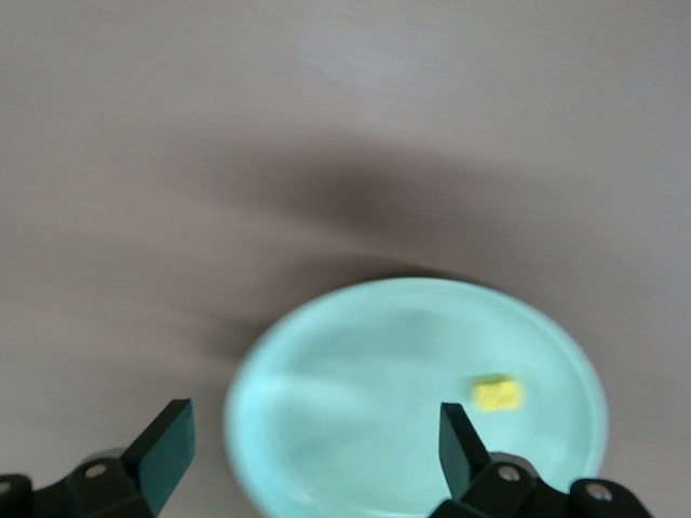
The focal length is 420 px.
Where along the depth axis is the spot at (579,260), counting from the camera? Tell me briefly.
Depth: 21.2 cm.
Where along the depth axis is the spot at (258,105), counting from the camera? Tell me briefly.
Depth: 19.8 cm.
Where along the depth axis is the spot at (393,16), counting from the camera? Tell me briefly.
Depth: 18.1 cm.
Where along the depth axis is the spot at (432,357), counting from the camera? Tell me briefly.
Depth: 23.0 cm.
